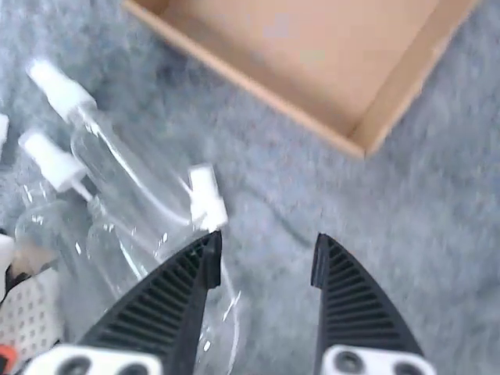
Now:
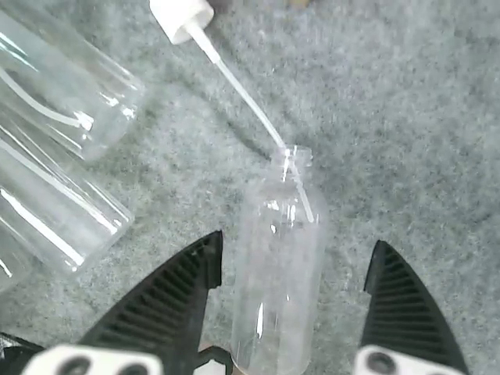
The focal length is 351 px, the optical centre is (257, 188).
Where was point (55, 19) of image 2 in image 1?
[170, 146]
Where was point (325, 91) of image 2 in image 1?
[351, 202]
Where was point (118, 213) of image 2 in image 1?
hidden
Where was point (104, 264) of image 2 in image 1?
hidden
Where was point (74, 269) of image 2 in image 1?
hidden
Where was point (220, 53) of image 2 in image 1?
[280, 174]
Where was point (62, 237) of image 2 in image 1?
hidden
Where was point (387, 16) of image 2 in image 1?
[396, 156]
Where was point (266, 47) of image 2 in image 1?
[311, 171]
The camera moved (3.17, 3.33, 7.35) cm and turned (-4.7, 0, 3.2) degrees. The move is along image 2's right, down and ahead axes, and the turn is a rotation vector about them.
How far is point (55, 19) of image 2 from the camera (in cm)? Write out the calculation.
In image 1: (170, 146)
Lens distortion: small
With the camera's turn undone = (170, 146) rotated by (4.7, 0, -3.2) degrees = (166, 121)
Disparity in x = 166 - 55 = 111 px
Pixels from centre = 166 - 257 = -91 px
Depth = (focal length · move right - pixels from centre · move ahead) / disparity = (351 · 3.17 - (-91) · 7.35) / 111 = (1112.67 - (-668.85)) / 111 = 1781.52 / 111 = 16.0 cm
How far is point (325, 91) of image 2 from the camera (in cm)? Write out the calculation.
In image 1: (351, 202)
Lens distortion: small
With the camera's turn undone = (351, 202) rotated by (4.7, 0, -3.2) degrees = (351, 168)
Disparity in y = 168 - 91 = 77 px
Pixels from centre = 168 - 188 = -20 px
Depth = (focal length · move down - pixels from centre · move ahead) / disparity = (351 · 3.33 - (-20) · 7.35) / 77 = (1168.83 - (-147)) / 77 = 1315.83 / 77 = 17.1 cm
